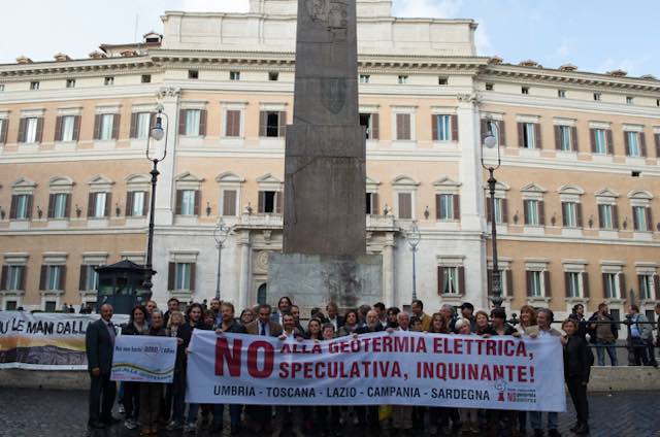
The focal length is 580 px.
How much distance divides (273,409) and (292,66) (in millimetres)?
26317

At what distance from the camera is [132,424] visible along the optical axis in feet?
22.5

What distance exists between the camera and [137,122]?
1243 inches

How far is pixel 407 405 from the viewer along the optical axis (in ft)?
21.7

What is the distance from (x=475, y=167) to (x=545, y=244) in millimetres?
5485

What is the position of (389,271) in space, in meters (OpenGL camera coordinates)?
(2.96, -2.65, -29.00)

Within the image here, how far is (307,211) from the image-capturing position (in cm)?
902

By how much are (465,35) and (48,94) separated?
23693 mm

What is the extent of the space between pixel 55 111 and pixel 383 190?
18.7 m

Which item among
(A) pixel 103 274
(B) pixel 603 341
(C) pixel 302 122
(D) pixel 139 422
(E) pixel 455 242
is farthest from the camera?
(E) pixel 455 242

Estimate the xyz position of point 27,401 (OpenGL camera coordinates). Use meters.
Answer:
(-4.61, -2.79, -8.85)

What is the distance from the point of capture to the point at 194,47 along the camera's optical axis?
31.9 metres

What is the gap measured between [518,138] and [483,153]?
248cm

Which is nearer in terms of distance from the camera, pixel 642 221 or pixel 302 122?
pixel 302 122

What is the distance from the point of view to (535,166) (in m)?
31.8

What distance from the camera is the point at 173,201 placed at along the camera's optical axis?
30.1m

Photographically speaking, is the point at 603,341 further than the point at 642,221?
No

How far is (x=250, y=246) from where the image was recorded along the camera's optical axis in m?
29.0

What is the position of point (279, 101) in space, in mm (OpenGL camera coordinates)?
(-2720, 6365, -31609)

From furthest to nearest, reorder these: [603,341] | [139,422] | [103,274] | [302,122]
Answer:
1. [103,274]
2. [603,341]
3. [302,122]
4. [139,422]

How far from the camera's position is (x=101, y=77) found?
107 feet

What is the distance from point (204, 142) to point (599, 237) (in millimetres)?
21832

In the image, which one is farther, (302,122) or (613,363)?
(613,363)
